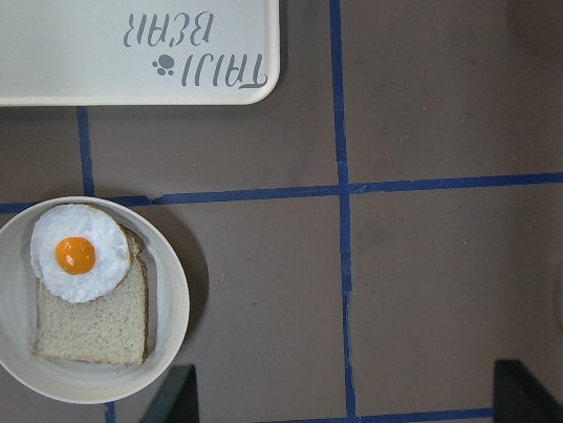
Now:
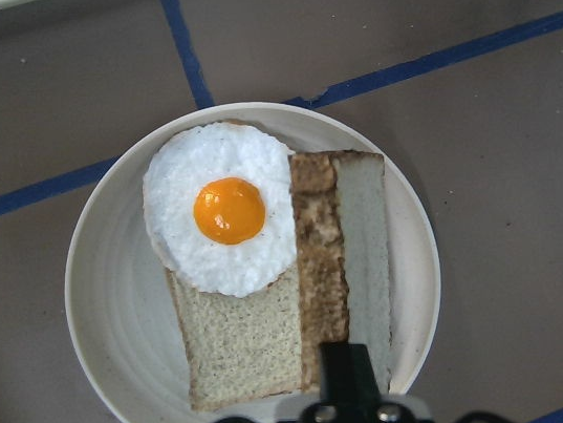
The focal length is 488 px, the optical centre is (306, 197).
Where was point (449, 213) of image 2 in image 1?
[219, 287]
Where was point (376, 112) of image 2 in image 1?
[190, 216]
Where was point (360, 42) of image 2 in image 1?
[190, 173]
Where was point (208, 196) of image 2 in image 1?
[65, 244]
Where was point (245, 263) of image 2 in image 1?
[78, 286]
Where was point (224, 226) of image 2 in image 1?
[70, 263]
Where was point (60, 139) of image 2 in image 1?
[1, 183]
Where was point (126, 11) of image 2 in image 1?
[56, 120]
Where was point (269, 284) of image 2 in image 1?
[91, 301]
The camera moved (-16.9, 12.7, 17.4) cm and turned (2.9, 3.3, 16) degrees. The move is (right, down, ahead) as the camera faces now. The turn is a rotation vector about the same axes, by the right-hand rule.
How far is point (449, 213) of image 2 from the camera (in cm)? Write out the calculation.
Match in image 1: (219, 287)
Lens distortion: small
Corrected for the turn = (219, 287) rotated by (-2.9, -3.3, -16) degrees = (221, 339)
Shift in x = 221 - 449 = -228 px
Pixels from centre = 221 - 306 = -85 px
Depth = (focal length × move right - pixels from centre × move ahead) / shift = (488 × (-16.9) - (-85) × 17.4) / (-228) = (-8247.2 - (-1479)) / (-228) = -6768.2 / (-228) = 29.7 cm
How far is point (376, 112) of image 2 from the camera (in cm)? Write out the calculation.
Match in image 1: (190, 216)
Lens distortion: small
Corrected for the turn = (190, 216) rotated by (-2.9, -3.3, -16) degrees = (173, 277)
Shift in x = 173 - 376 = -203 px
Pixels from centre = 173 - 306 = -133 px
Depth = (focal length × move right - pixels from centre × move ahead) / shift = (488 × (-16.9) - (-133) × 17.4) / (-203) = (-8247.2 - (-2314.2)) / (-203) = -5933 / (-203) = 29.2 cm
